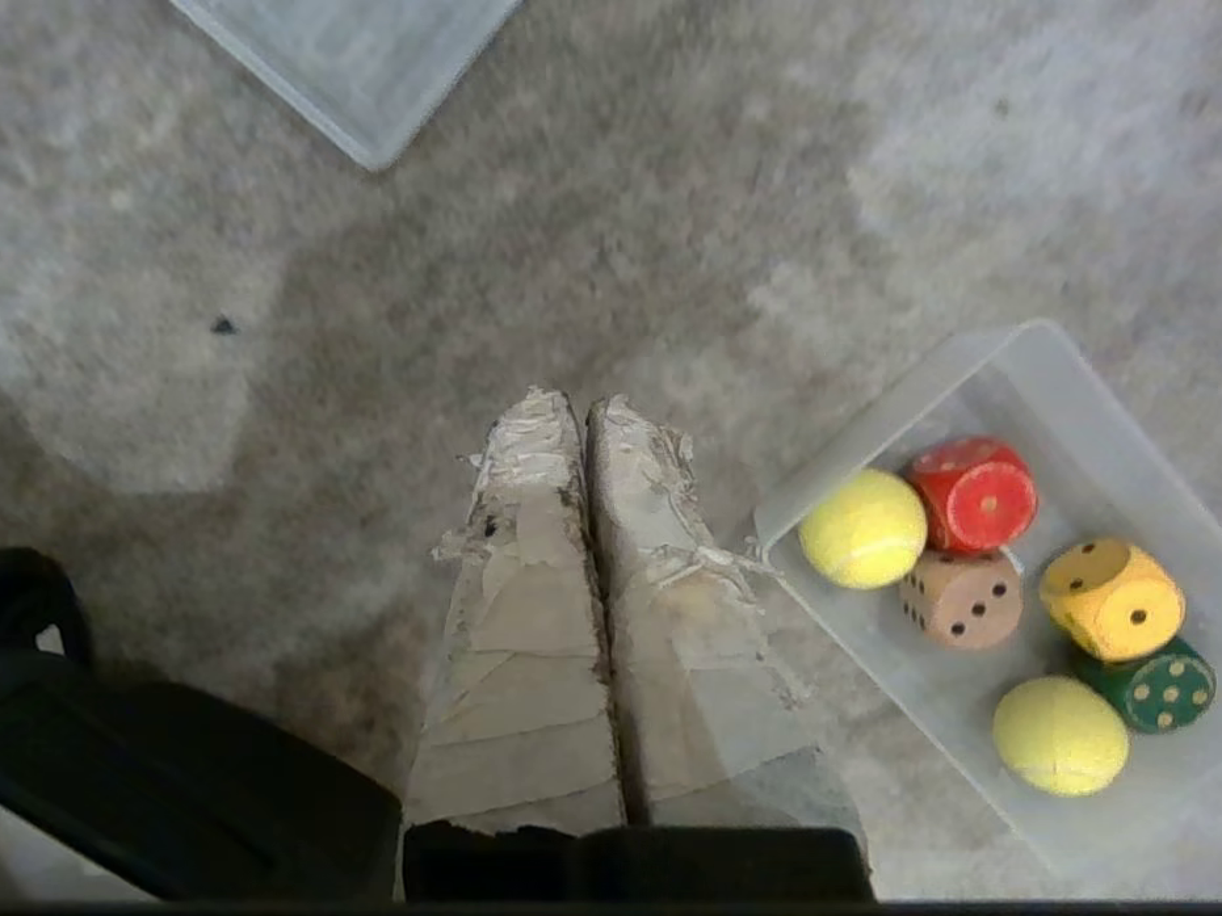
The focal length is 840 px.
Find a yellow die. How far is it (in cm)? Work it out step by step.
Pixel: (1113, 599)
Edge pixels: (1072, 637), (1154, 559)
Span in pixels = √((1154 - 1072)² + (637 - 559)²) = 113 px
Real span ≈ 5.7 cm
Distance from the camera = focal length · real span / span in pixels = 840 · 5.7 / 113 = 42.4 cm
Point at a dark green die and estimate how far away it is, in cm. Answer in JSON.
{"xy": [1160, 687], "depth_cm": 44.9}
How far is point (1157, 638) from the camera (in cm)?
44.1
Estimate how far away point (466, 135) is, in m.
0.455
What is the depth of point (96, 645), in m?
0.532
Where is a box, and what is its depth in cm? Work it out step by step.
Pixel: (1008, 385)
Edge pixels: (907, 713), (1183, 483)
Span in pixels = √((1183 - 907)² + (713 - 483)²) = 359 px
Real span ≈ 19.6 cm
Distance from the camera = focal length · real span / span in pixels = 840 · 19.6 / 359 = 45.9 cm
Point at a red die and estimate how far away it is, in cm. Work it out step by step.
Pixel: (973, 483)
Edge pixels: (956, 442), (994, 548)
Span in pixels = √((994 - 956)² + (548 - 442)²) = 113 px
Real span ≈ 5.9 cm
Distance from the camera = focal length · real span / span in pixels = 840 · 5.9 / 113 = 43.9 cm
